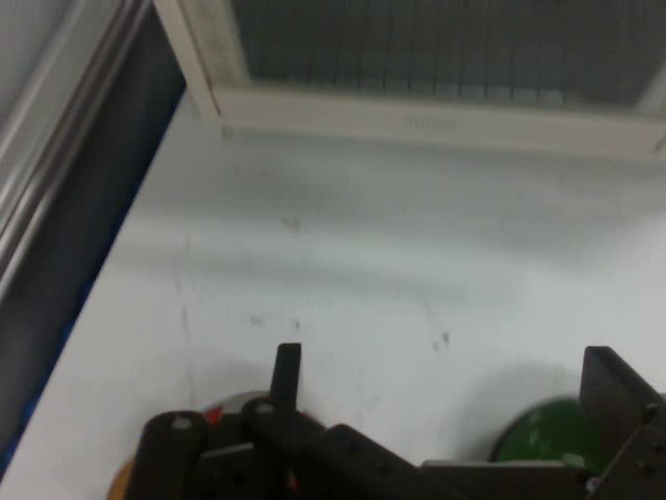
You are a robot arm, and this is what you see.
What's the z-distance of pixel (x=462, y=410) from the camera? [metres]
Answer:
about 0.510 m
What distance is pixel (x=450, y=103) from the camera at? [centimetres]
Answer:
about 54.6 cm
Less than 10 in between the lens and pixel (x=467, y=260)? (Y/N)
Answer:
N
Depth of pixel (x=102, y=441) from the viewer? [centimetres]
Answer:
about 51.5 cm
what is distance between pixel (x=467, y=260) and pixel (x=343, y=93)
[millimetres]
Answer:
about 184 mm
